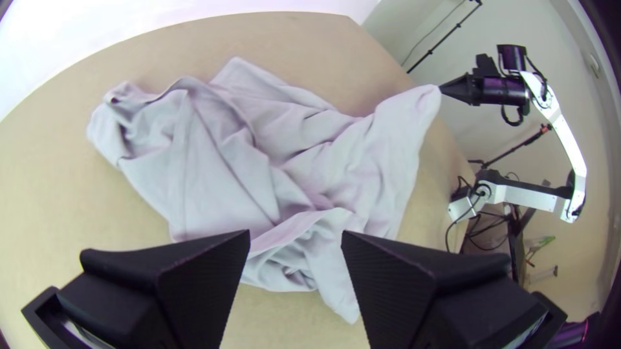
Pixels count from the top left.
The photo places the spot at pixel (275, 40) at a depth of 41.2 cm.
The spot at pixel (458, 42) has a depth from the camera of 115.0 cm.
The extra depth of the spot at pixel (346, 89) over the spot at pixel (121, 294) is 40.0 cm.
